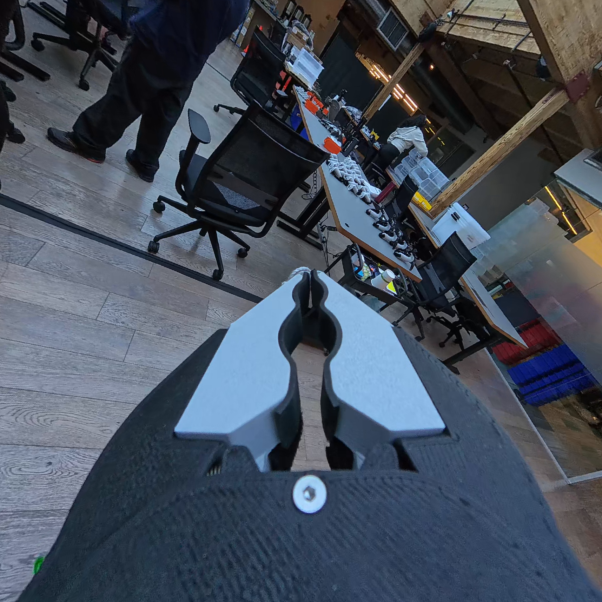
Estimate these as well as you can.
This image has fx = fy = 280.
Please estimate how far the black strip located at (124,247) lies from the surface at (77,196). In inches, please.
about 15.2 in
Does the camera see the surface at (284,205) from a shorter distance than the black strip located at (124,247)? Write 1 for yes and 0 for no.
0
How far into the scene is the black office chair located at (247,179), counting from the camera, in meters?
about 1.457 m
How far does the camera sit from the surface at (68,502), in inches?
about 35.3 in
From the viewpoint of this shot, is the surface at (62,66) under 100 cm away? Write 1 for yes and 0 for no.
0
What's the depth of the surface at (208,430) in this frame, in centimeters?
about 6.6 cm
